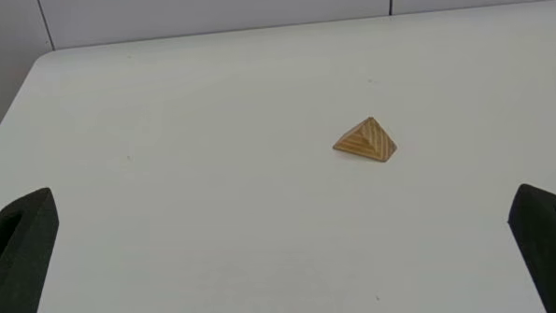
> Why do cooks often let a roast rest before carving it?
Resting helps the meat hold on to its juices when it is cut.
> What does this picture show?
A small brown object with a striped, wood-like grain and a pointed, pyramid-like shape sits on a plain white surface, with dark gripper fingers at the left and right edges.
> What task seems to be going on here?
The gripper seems to be getting ready to pick up the small brown object.
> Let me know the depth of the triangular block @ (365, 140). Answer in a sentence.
The triangular block @ (365, 140) has a depth from the camera of 498 millimetres.
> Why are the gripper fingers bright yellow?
They aren't yellow; the gripper fingers are black or very dark.
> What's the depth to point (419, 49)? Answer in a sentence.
Point (419, 49) appears at a camera distance of 658 millimetres.
